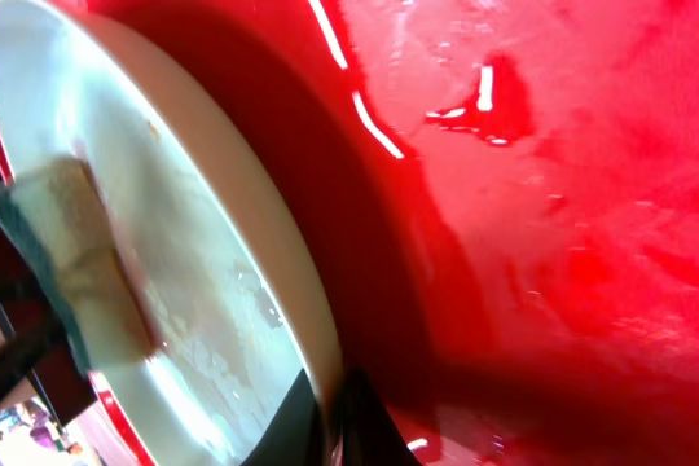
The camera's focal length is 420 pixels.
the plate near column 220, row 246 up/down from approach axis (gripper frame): up: 20 millimetres
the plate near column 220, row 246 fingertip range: 47 millimetres
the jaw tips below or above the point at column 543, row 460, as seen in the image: above
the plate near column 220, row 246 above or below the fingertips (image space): above
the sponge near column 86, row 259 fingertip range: 126 millimetres
